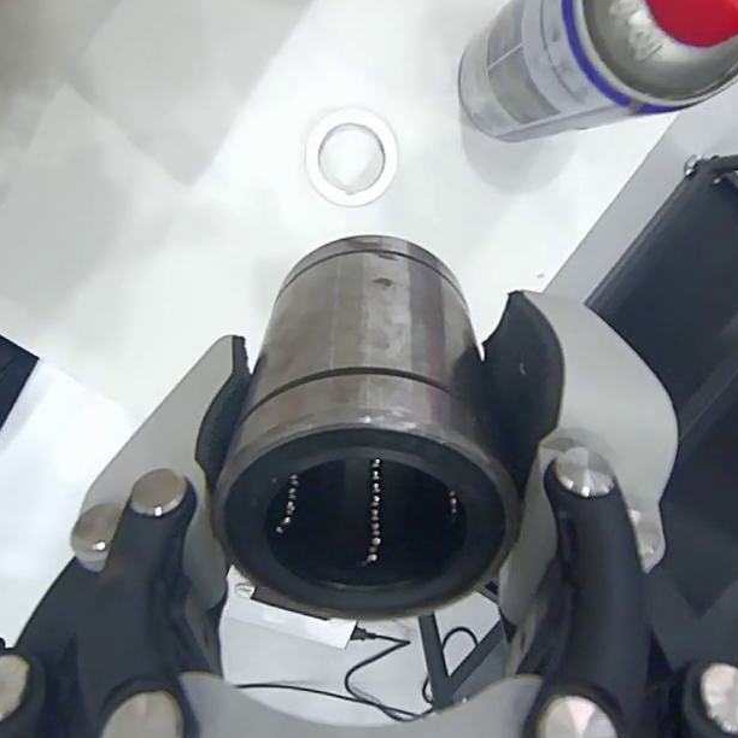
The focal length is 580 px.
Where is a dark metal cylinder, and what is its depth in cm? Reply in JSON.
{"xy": [362, 438], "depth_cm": 8.8}
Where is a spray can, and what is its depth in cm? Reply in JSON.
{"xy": [610, 44], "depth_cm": 15.2}
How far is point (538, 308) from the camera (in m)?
0.105
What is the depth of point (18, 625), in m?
0.655
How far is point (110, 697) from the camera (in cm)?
6.2
